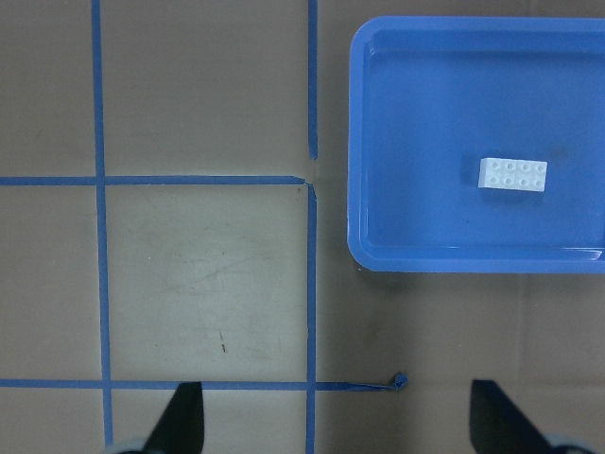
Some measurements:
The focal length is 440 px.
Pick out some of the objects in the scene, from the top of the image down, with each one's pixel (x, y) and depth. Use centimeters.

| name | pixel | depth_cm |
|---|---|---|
| blue plastic tray | [431, 97] | 48.5 |
| white toy brick | [496, 173] | 47.0 |

